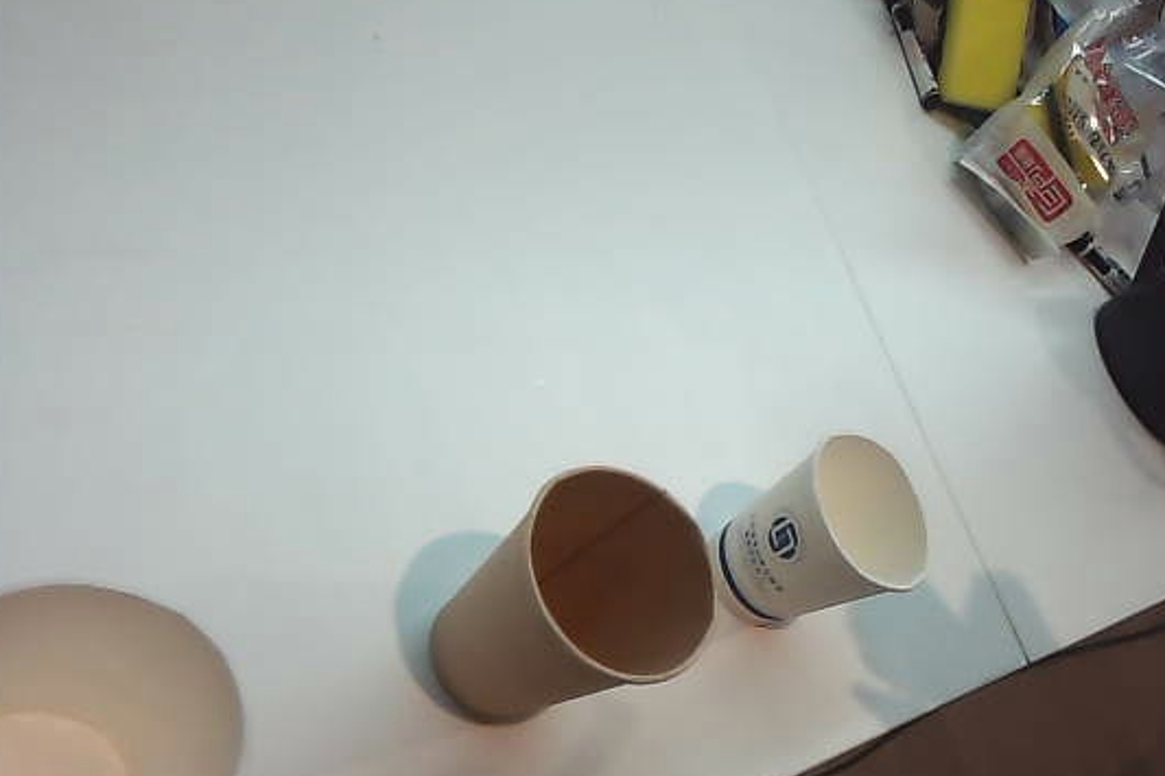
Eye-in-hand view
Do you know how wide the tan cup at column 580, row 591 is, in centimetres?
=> 6.6 centimetres.
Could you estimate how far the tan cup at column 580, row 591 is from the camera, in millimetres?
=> 380 millimetres.
